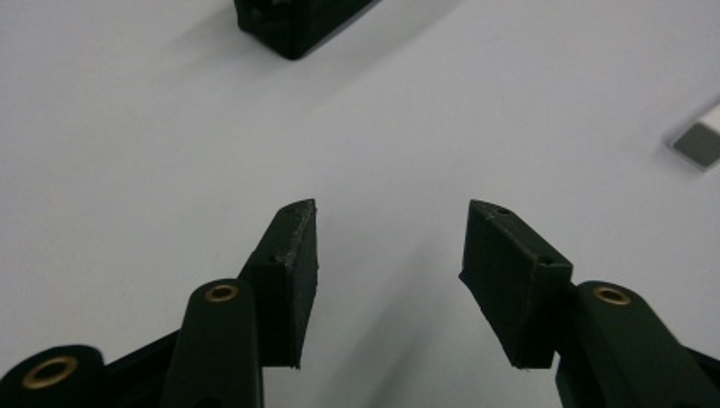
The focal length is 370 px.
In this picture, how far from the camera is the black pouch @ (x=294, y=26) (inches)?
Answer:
about 8.1 inches
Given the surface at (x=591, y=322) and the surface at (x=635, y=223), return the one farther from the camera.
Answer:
the surface at (x=635, y=223)
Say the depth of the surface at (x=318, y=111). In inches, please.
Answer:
about 7.8 inches
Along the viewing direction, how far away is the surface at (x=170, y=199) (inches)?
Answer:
about 6.7 inches
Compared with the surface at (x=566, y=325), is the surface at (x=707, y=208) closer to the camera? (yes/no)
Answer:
no
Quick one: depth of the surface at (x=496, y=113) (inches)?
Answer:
about 7.7 inches
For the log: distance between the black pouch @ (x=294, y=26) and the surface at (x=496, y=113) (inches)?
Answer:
about 4.8 inches
